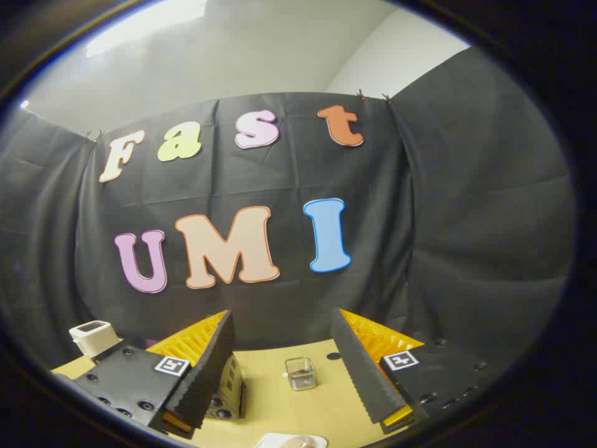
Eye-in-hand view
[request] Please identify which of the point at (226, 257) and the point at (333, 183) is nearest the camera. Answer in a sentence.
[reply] The nearer to the camera, of the point at (226, 257) and the point at (333, 183), is the point at (226, 257).
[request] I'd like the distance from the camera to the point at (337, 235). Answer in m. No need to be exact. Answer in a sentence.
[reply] The range from the camera to the point at (337, 235) is 0.77 m.
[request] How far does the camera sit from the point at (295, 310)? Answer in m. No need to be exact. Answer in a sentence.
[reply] The image puts the point at (295, 310) at a depth of 0.71 m.
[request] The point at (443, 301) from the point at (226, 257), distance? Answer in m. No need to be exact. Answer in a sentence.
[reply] A string stretched from the point at (443, 301) to the point at (226, 257) would measure 0.88 m.
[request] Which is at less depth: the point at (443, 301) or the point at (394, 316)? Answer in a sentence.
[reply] Out of the point at (443, 301) and the point at (394, 316), closest to the camera is the point at (443, 301).
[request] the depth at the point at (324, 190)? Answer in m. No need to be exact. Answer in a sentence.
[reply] The point at (324, 190) lies at roughly 0.79 m from the camera.
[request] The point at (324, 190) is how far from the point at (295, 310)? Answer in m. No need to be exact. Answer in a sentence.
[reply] The estimated distance from the point at (324, 190) to the point at (295, 310) is 0.55 m.
